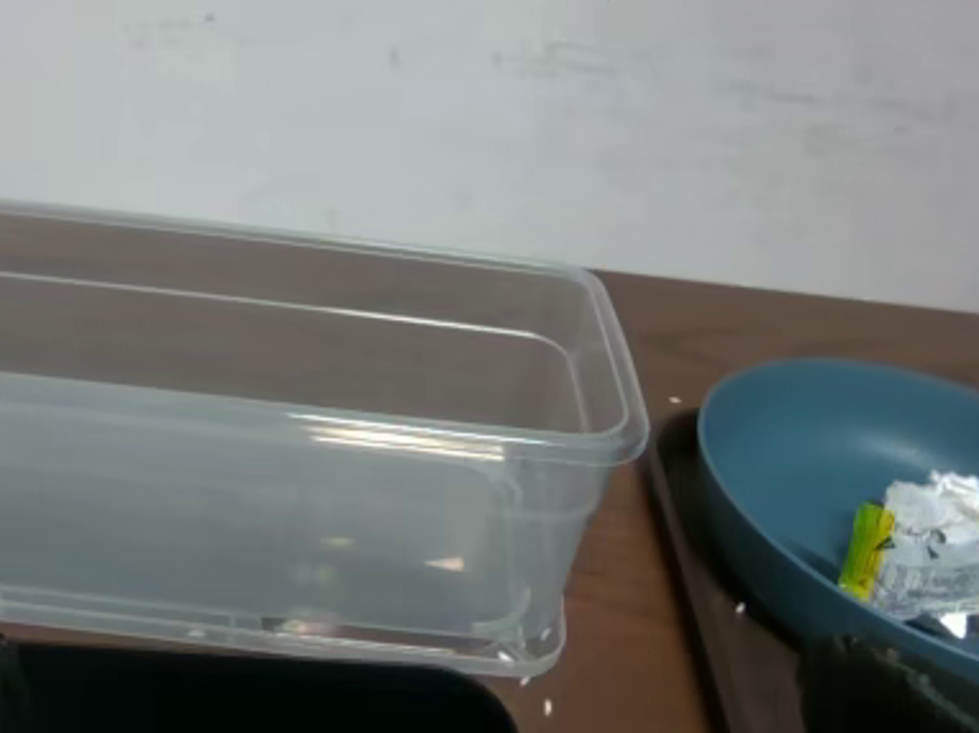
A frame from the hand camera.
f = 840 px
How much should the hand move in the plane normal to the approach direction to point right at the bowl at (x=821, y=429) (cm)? Move 21.1 centimeters to the right and 13.7 centimeters down.
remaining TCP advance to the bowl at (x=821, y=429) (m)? Approximately 0.297 meters.
